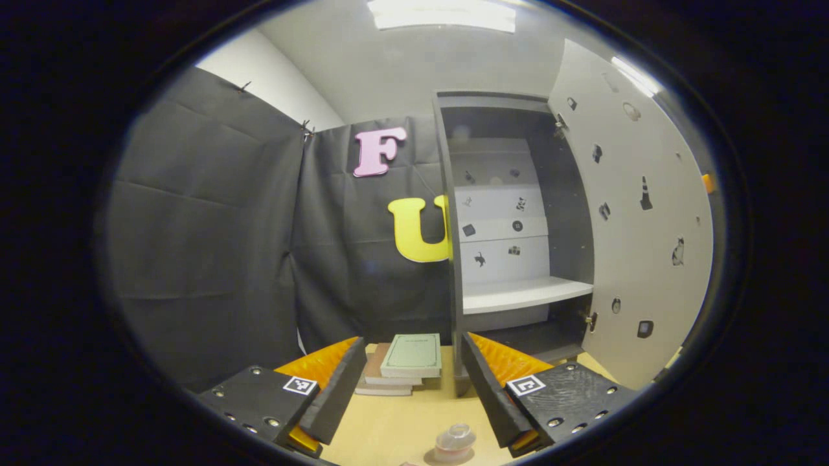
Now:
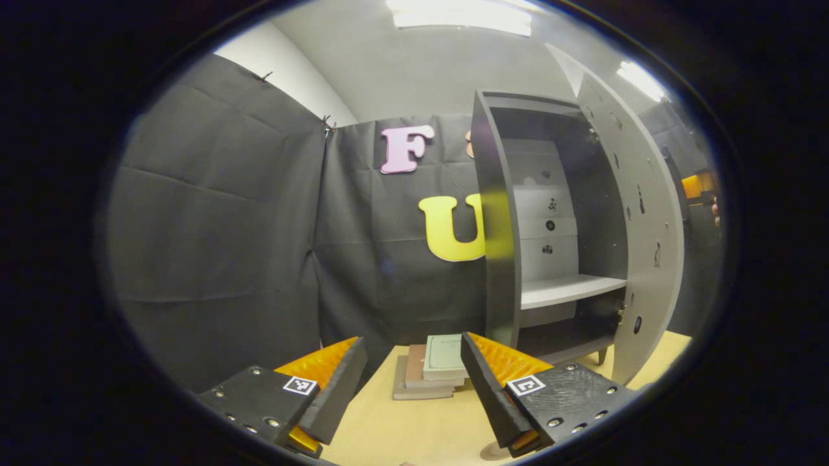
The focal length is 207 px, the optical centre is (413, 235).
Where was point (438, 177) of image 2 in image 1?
[409, 179]
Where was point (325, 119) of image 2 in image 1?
[305, 124]
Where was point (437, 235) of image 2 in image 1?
[405, 236]
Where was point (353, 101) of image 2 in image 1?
[339, 104]
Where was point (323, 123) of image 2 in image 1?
[303, 128]
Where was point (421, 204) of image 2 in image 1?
[390, 206]
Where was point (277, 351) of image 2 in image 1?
[258, 347]
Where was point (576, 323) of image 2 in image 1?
[547, 327]
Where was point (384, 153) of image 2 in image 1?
[357, 157]
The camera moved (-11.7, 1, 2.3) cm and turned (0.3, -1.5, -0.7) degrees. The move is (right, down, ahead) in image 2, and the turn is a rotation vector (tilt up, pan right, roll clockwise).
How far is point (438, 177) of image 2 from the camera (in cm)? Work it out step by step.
In image 1: (409, 179)
Lens distortion: too large to triangulate
Depth by eye: about 97.2 cm
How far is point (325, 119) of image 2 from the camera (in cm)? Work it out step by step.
In image 1: (305, 124)
Lens distortion: too large to triangulate
Depth by eye: about 111.1 cm
